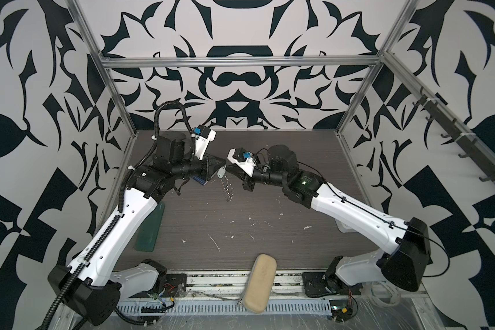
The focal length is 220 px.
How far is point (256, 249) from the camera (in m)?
0.84
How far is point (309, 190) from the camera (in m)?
0.53
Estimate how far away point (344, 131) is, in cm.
124.8
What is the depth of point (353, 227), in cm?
48.8
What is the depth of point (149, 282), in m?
0.62
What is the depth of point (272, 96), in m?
1.12
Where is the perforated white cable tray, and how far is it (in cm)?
(150, 307), 74.0 cm
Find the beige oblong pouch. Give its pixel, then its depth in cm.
(260, 288), 72.4 cm
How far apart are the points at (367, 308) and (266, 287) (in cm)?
33.6
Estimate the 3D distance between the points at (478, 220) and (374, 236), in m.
0.40
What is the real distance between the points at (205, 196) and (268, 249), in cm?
35.1
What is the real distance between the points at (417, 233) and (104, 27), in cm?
114.4
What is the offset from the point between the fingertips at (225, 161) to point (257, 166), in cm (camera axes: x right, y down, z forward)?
9.3, 1.2, -5.4
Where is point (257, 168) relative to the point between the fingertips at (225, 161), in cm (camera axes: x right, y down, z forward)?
9.3, 1.7, -6.0
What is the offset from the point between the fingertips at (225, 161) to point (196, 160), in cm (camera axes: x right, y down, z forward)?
-7.8, -0.7, -8.9
